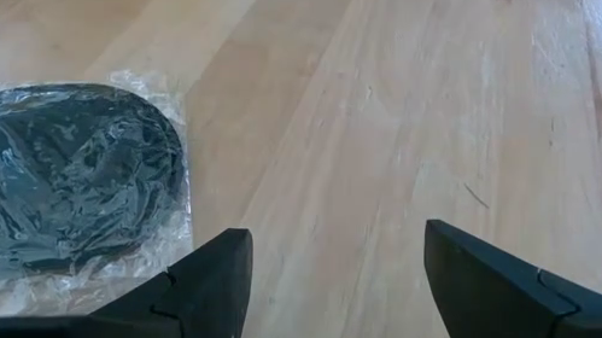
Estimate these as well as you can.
the plastic-wrapped disc at column 38, row 180 z distance from camera:
14 centimeters
depth of pixel column 420, row 321:
13 centimeters
3D distance between pixel column 385, row 318 and pixel column 354, row 244:
3 centimeters
